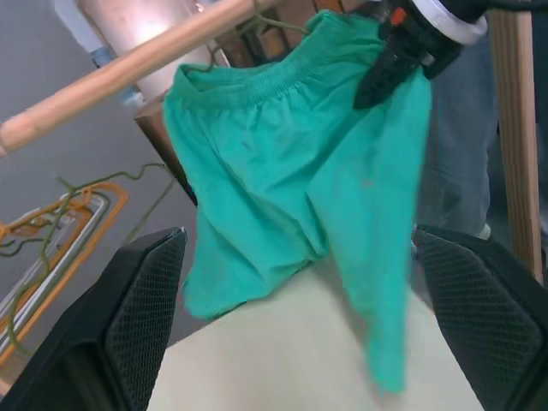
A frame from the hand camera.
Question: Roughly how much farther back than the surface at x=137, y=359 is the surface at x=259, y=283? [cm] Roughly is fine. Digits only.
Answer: 35

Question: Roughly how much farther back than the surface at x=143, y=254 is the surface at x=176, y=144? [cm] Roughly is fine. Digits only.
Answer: 28

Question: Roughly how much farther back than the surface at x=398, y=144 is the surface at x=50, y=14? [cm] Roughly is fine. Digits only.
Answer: 57

